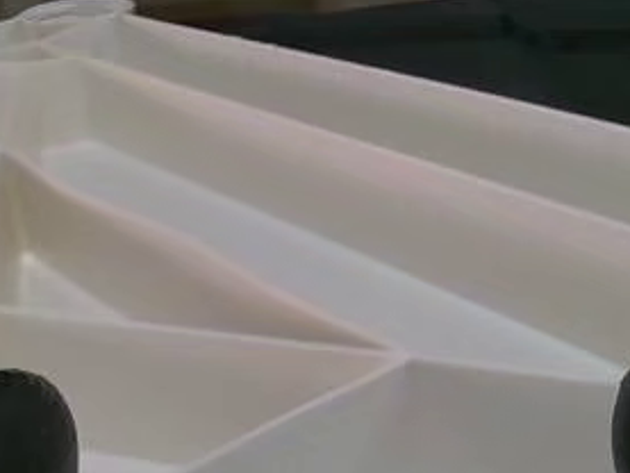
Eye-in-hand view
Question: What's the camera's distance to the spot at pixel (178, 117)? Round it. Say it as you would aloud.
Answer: Thirty-one centimetres

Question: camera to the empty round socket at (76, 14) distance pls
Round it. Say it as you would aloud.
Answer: Thirty-nine centimetres

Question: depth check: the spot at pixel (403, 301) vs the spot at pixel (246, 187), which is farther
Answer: The spot at pixel (246, 187)

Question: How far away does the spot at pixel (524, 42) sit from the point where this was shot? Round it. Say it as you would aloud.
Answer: Forty-nine centimetres

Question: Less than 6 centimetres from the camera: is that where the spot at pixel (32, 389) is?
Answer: No

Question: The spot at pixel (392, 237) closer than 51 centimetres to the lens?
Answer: Yes

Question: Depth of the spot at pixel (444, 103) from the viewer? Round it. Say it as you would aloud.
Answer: Twenty-nine centimetres

